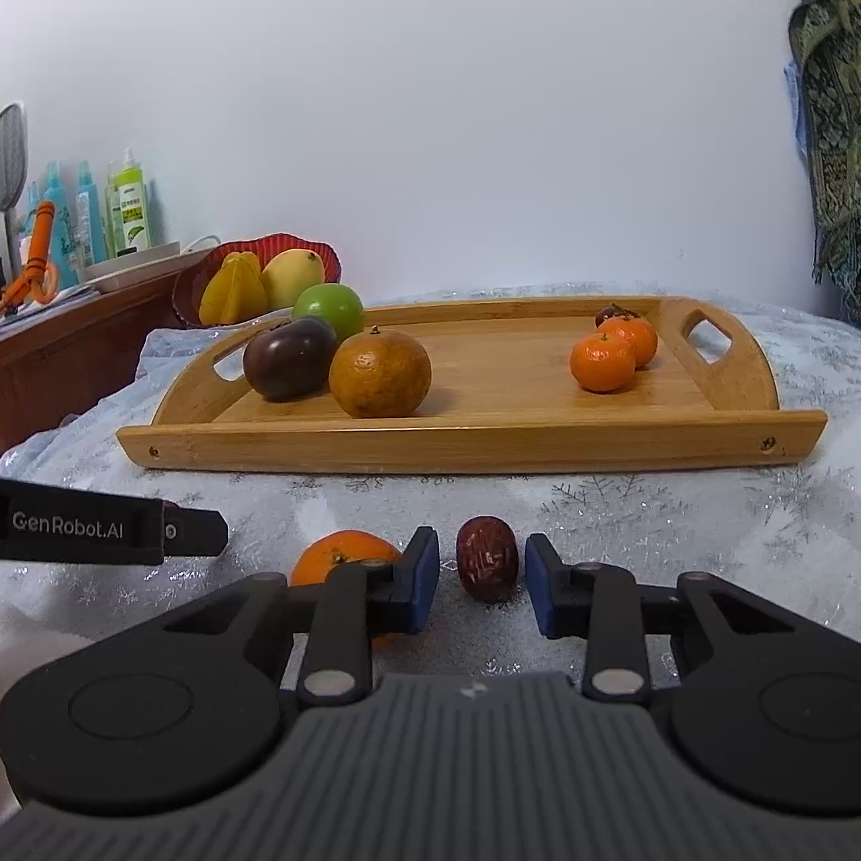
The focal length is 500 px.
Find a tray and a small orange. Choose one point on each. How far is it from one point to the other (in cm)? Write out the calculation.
Tray: at (652, 420), depth ≈ 20.0 cm
Small orange: at (601, 359), depth ≈ 26.4 cm
Offset in the image plane ≈ 3.4 cm
Depth offset = 26.4 − 20.0 = 6.4 cm
Total distance = √(offset in the image plane² + depth offset²) = √(3.4² + 6.4²) = 7.2 cm
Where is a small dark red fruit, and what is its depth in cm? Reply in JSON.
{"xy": [487, 551], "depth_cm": 14.7}
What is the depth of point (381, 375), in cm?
23.6
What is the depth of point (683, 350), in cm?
31.4
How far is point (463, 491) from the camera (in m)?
0.216
